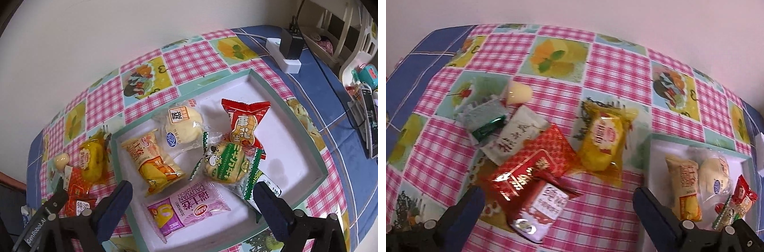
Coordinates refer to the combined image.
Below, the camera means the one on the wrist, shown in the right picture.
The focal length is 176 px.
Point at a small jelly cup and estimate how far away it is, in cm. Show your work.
Location: (518, 94)
Edge pixels: (518, 104), (522, 82)
Span in pixels = √((522 - 518)² + (104 - 82)²) = 22 px
Physical span ≈ 3.3 cm
Depth = focal length × physical span / span in pixels = 176 × 3.3 / 22 = 26.4 cm
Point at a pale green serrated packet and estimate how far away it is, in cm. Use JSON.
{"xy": [481, 115], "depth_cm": 23.1}
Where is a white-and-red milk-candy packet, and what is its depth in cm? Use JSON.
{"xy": [539, 212], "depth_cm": 17.4}
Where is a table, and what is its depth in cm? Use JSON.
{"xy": [513, 55], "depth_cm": 32.6}
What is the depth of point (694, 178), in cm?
17.0
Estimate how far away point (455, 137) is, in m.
0.244
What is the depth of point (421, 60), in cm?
35.0
